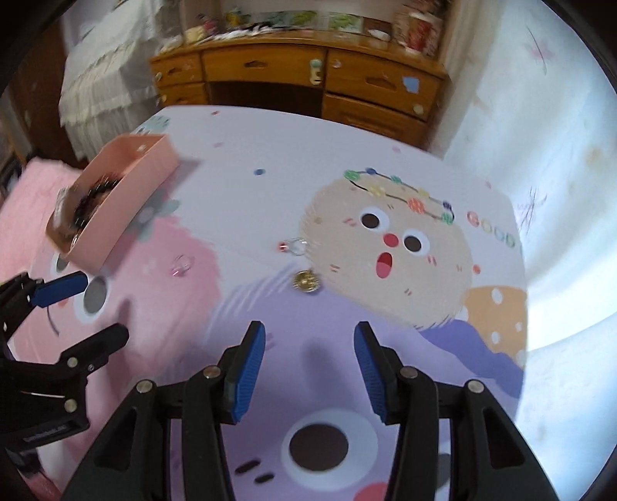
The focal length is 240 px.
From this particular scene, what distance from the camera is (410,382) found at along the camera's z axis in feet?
0.224

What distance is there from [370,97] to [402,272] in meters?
0.638

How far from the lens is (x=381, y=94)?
538mm

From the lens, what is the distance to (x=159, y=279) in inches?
6.99

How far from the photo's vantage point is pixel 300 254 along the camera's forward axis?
0.635 ft

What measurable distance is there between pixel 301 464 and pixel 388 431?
0.065 m

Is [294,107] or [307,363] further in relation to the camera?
[294,107]

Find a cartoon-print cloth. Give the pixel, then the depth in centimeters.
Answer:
(421, 347), 16.1 centimeters

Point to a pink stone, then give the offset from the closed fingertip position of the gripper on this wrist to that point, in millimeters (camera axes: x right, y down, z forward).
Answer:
(181, 266), offset (-113, -36, 55)

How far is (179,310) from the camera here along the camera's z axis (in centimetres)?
16.7

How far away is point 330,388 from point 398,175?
0.764 feet

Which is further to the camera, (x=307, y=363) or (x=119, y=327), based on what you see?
(x=307, y=363)

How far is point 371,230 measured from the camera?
0.209 metres

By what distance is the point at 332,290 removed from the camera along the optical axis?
181 mm

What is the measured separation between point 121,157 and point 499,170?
0.592m

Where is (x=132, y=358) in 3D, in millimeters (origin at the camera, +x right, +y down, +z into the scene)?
(-148, 77, 144)

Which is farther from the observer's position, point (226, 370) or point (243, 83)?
point (243, 83)

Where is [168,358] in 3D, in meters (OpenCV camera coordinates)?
(-0.109, 0.072, 0.148)

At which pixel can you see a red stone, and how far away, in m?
(294, 246), 0.197 m

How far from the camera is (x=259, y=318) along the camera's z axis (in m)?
0.168
